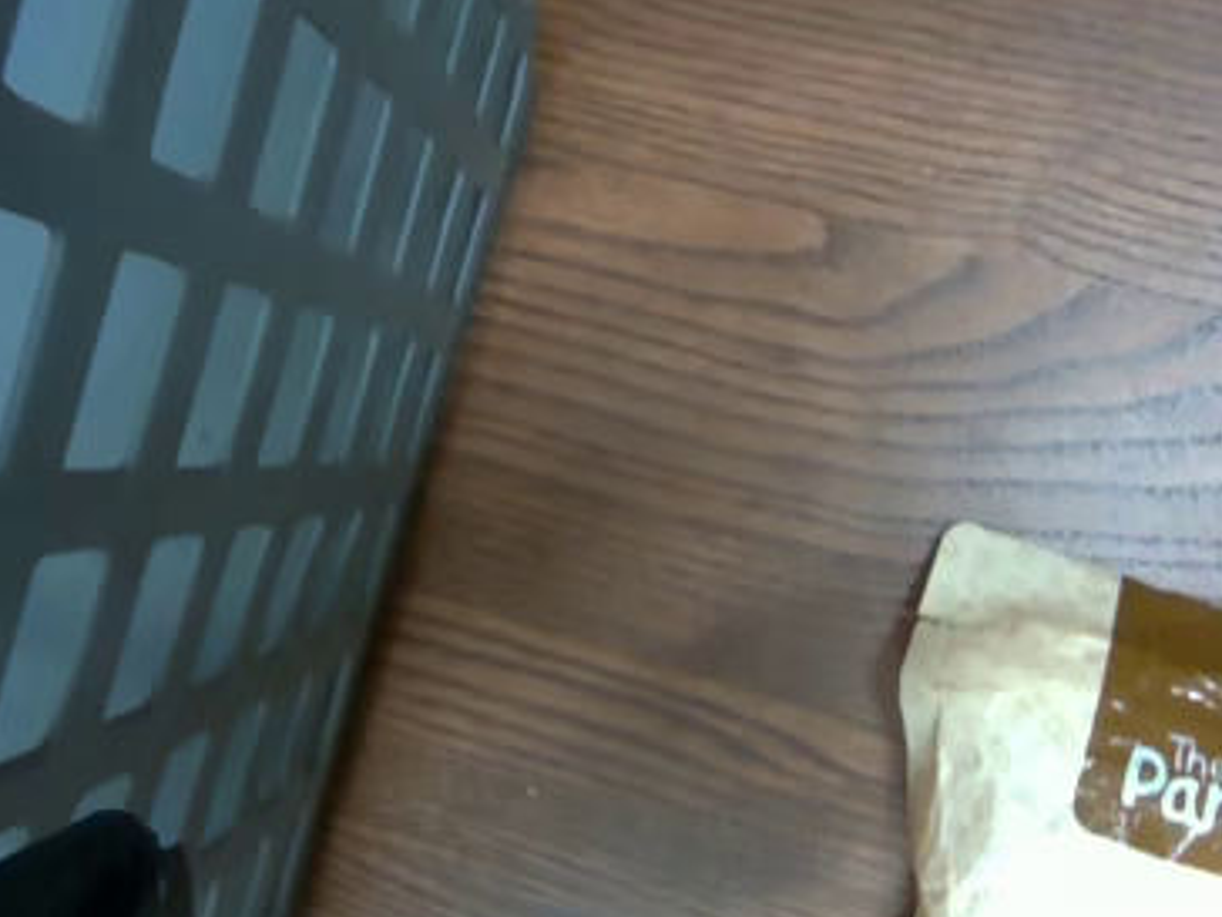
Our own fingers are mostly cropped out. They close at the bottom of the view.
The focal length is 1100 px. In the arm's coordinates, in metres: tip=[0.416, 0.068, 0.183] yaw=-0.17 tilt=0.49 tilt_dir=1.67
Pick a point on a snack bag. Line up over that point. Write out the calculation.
Snack bag: pixel (1139, 723)
Going straight down, the gripper lands at: (790, 639)
Offset right in the image ≈ 0.078 m
Offset up in the image ≈ -0.014 m
Image right, in the arm's axes = (cos(yaw), sin(yaw)) = (cos(-0.17), sin(-0.17)) = (0.986, -0.169)
Image up, in the arm's axes = (-sin(yaw), cos(yaw)) = (0.169, 0.986)
Move = offset right × image right + offset up × image up = 0.078 × (0.986, -0.169) + (-0.014) × (0.169, 0.986) = (0.075, -0.027) m
New position = tip + move = (0.416, 0.068) + (0.075, -0.027) = (0.491, 0.041) m
Distance to move = √(0.075² + (-0.027)²) = 0.080 m
Lined up to begin with (within 0.02 m)? 0.080 ≥ 0.02, so no
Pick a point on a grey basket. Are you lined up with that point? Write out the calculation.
Grey basket: pixel (72, 139)
Going straight down, the gripper lands at: (790, 639)
Offset right in the image ≈ -0.066 m
Offset up in the image ≈ 0.070 m
Image right, in the arm's axes = (cos(yaw), sin(yaw)) = (cos(-0.17), sin(-0.17)) = (0.986, -0.169)
Image up, in the arm's axes = (-sin(yaw), cos(yaw)) = (0.169, 0.986)
Move = offset right × image right + offset up × image up = -0.066 × (0.986, -0.169) + 0.070 × (0.169, 0.986) = (-0.053, 0.080) m
New position = tip + move = (0.416, 0.068) + (-0.053, 0.080) = (0.363, 0.148) m
Distance to move = √((-0.053)² + 0.080²) = 0.096 m
Lined up (within 0.02 m)? 0.096 ≥ 0.02, so no
